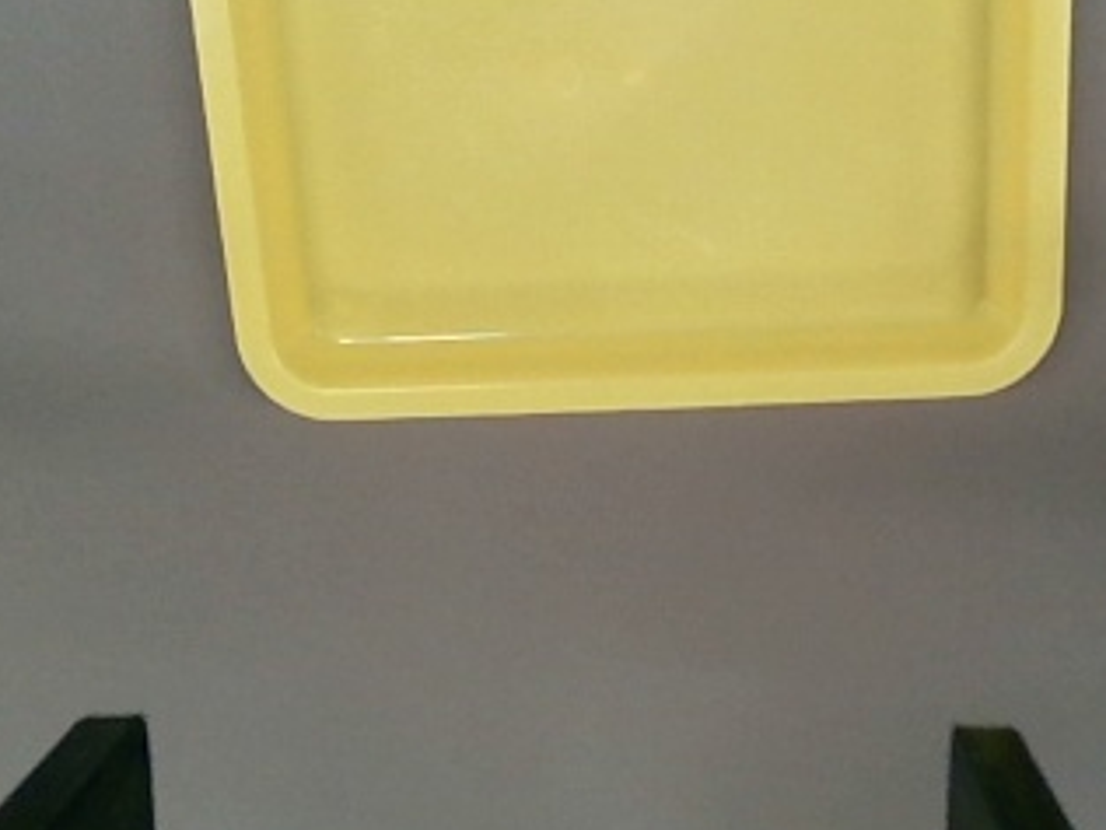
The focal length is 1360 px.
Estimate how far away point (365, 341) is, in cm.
57.7
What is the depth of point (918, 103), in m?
0.547
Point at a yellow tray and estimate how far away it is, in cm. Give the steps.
Pixel: (635, 47)
Opposite edges: (205, 86), (1065, 42)
Size in the image = sqrt((1065 - 205)**2 + (86 - 42)**2) = 861 px
True size ~ 33.1 cm
Distance from the camera = focal length * true size / size in the image = 1360 * 33.1 / 861 = 52.3 cm
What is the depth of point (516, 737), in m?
0.625
